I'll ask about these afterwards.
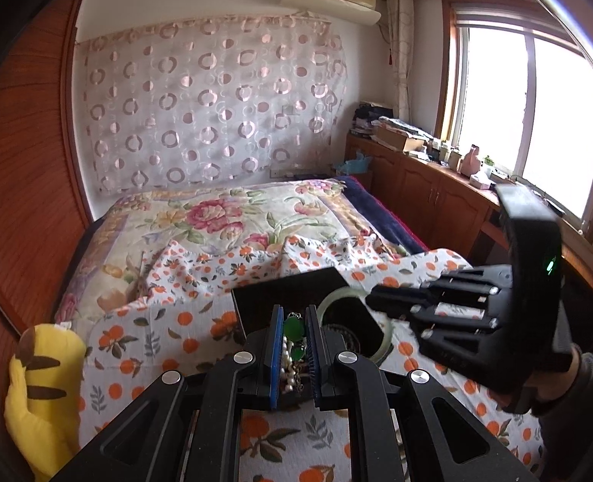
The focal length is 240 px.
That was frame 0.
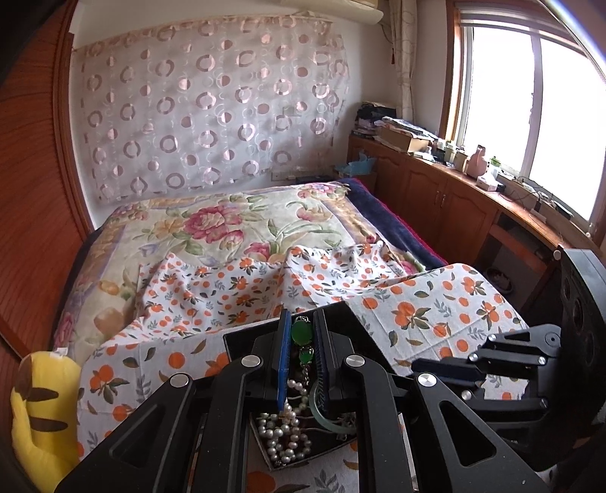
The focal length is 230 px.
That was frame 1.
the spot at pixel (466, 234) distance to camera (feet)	3.8
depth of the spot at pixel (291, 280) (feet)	1.8
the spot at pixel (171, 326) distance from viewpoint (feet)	1.7
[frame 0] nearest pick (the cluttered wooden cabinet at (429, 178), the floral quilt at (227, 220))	floral quilt
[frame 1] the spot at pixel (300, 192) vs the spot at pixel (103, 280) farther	spot at pixel (300, 192)
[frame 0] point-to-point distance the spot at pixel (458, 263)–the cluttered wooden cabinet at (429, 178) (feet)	3.9
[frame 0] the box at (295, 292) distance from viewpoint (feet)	0.9
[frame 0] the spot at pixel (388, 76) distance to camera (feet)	5.8
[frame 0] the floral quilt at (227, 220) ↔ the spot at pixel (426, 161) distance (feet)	4.6
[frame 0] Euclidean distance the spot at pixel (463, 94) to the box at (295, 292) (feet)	7.1
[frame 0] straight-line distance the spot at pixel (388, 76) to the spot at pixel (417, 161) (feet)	3.7
